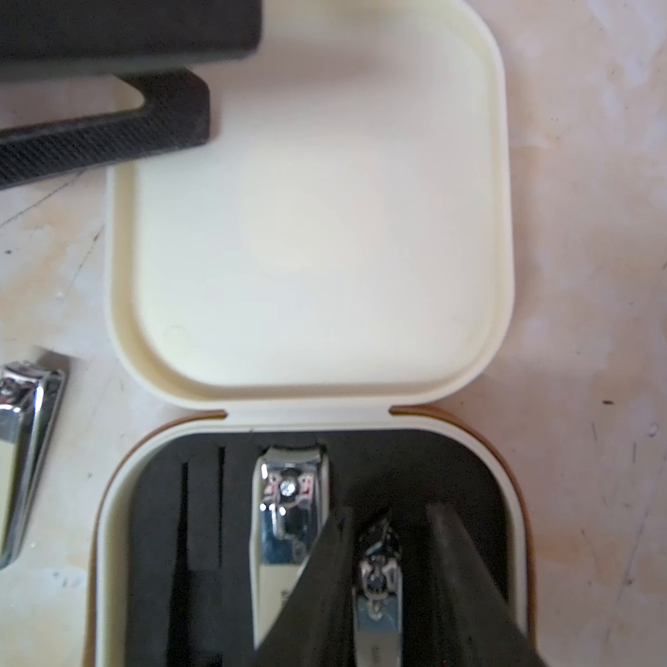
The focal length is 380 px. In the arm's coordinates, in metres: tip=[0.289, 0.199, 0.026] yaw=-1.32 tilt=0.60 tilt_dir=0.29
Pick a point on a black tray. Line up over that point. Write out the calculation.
Black tray: pixel (157, 521)
Spot straight below the gripper: (386, 538)
Gap right in the picture ~ -0.065 m
Gap up in the picture ~ 0.001 m
Picture right, in the arm's axes = (cos(yaw), sin(yaw)) = (cos(-1.32), sin(-1.32)) = (0.248, -0.969)
Picture up, in the arm's axes = (-sin(yaw), cos(yaw)) = (0.969, 0.248)
Move = gap right * picture right + gap up * picture up = -0.065 * (0.248, -0.969) + 0.001 * (0.969, 0.248) = (-0.015, 0.063) m
New position = tip + move = (0.289, 0.199) + (-0.015, 0.063) = (0.274, 0.262) m
Length of the move = sqrt((-0.015)**2 + 0.063**2) = 0.065 m
Lined up to begin with (within 0.02 m)? 0.065 >= 0.02, so no
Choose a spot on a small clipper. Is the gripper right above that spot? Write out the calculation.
Small clipper: pixel (379, 576)
Spot straight below the gripper: (386, 538)
Gap right in the picture ~ -0.001 m
Gap up in the picture ~ -0.009 m
Picture right, in the arm's axes = (cos(yaw), sin(yaw)) = (cos(-1.32), sin(-1.32)) = (0.248, -0.969)
Picture up, in the arm's axes = (-sin(yaw), cos(yaw)) = (0.969, 0.248)
Move = gap right * picture right + gap up * picture up = -0.001 * (0.248, -0.969) + (-0.009) * (0.969, 0.248) = (-0.009, -0.001) m
New position = tip + move = (0.289, 0.199) + (-0.009, -0.001) = (0.280, 0.198) m
Length of the move = sqrt((-0.009)**2 + (-0.001)**2) = 0.009 m
Lined up (within 0.02 m)? 0.009 < 0.02, so yes
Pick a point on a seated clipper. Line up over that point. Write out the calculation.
Seated clipper: pixel (290, 507)
Spot straight below the gripper: (386, 538)
Gap right in the picture ~ -0.025 m
Gap up in the picture ~ 0.007 m
Picture right, in the arm's axes = (cos(yaw), sin(yaw)) = (cos(-1.32), sin(-1.32)) = (0.248, -0.969)
Picture up, in the arm's axes = (-sin(yaw), cos(yaw)) = (0.969, 0.248)
Move = gap right * picture right + gap up * picture up = -0.025 * (0.248, -0.969) + 0.007 * (0.969, 0.248) = (0.001, 0.026) m
New position = tip + move = (0.289, 0.199) + (0.001, 0.026) = (0.290, 0.225) m
Length of the move = sqrt(0.001**2 + 0.026**2) = 0.026 m
Lined up to begin with (within 0.02 m)? 0.026 >= 0.02, so no
